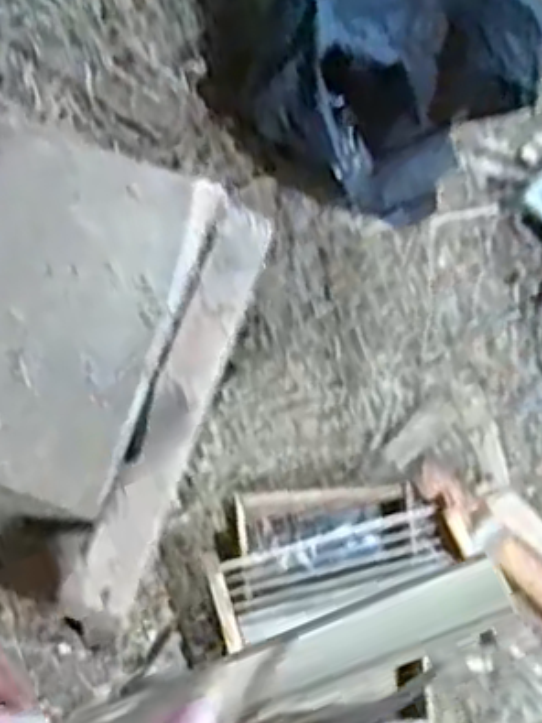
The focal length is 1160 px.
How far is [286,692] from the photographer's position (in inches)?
17.13

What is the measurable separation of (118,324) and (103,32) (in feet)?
0.99

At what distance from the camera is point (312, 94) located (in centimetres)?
73.0

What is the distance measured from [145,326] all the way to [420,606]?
0.24 meters

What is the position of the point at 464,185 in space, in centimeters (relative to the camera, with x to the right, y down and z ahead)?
(14.7, -13.4, 90.6)

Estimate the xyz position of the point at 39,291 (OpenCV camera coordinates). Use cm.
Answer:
(-12.2, -3.7, 60.5)

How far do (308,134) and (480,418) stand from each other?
246 millimetres

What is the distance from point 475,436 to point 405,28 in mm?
290

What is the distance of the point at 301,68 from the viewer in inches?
28.83

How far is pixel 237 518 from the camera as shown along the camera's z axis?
757 mm

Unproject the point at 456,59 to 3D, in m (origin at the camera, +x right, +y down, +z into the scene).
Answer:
(0.115, -0.189, 0.740)

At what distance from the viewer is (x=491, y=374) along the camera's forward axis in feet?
2.85

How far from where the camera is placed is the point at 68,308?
0.60m

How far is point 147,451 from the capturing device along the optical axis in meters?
0.64

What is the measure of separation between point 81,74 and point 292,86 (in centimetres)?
17.4

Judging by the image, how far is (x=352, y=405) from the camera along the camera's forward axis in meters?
0.82

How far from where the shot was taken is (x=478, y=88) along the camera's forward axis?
2.386 ft

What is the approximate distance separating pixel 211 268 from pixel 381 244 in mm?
229
